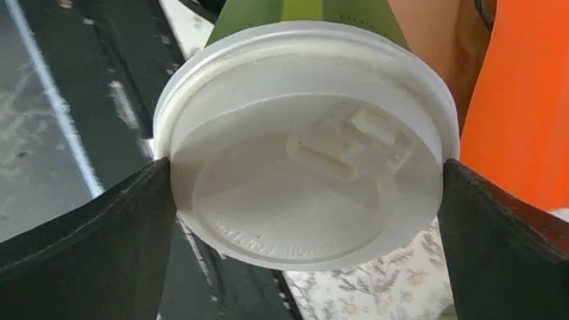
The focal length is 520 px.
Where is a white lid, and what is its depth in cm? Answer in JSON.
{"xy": [305, 118], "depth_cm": 12.6}
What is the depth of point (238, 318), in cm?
49.1
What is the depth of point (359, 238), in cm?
14.8
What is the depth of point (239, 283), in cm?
49.3
